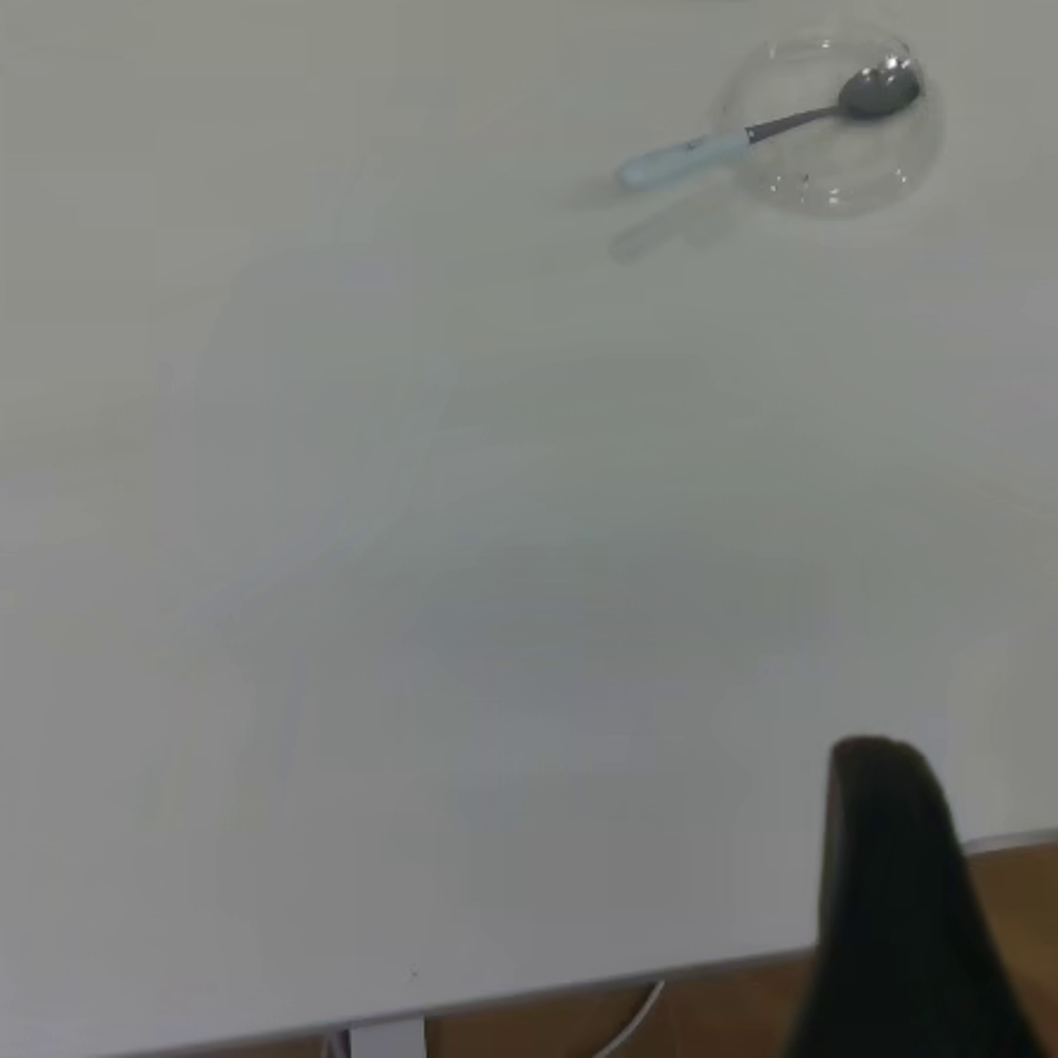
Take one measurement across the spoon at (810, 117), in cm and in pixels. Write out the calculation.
Real size ≈ 12.7 cm
Edge pixels: (629, 190), (918, 75)
Apparent size = √((918 − 629)² + (190 − 75)²) = 311 px
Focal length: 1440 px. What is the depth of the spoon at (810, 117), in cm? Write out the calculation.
Depth = focal length × real size / apparent size = 1440 × 12.7 / 311 = 58.8 cm
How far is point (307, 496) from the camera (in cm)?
51.7
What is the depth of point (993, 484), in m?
0.508
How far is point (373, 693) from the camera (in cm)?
48.3
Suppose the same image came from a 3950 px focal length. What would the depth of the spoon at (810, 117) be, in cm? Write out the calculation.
Depth = focal length × real size / apparent size = 3950 × 12.7 / 311 = 161.3 cm
